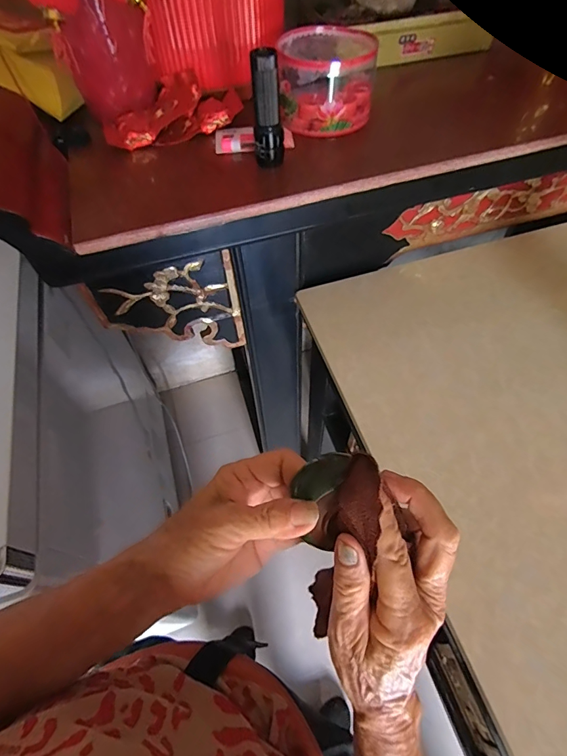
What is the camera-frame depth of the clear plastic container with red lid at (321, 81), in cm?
46.3
